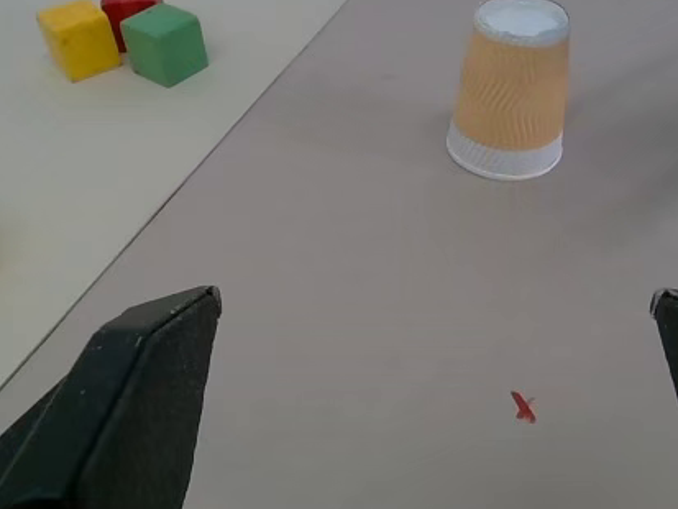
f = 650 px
Tell me the distance from the viewpoint to the surface at x=618, y=186.
A. 7 inches
B. 15 inches
Answer:
B
Is the surface at x=440, y=130 more in the foreground than the surface at x=529, y=330?
A. Yes
B. No
Answer:
B
I need the actual distance from the surface at x=440, y=130 to the surface at x=508, y=13, not the on-screen one.
A. 4 inches
B. 2 inches
Answer:
A
How far away does the surface at x=143, y=353 sit from the point where this was shot?
A. 7 inches
B. 3 inches
C. 14 inches
D. 31 inches
Answer:
B
Tell me how far into the scene the surface at x=64, y=301 sits, measured from the camera.
A. 3 inches
B. 29 inches
C. 6 inches
D. 13 inches
Answer:
D
For this image, is the surface at x=508, y=13 less than 30 inches away from the camera?
A. No
B. Yes
Answer:
B
distance camera the surface at x=363, y=94
A. 9 inches
B. 18 inches
Answer:
B
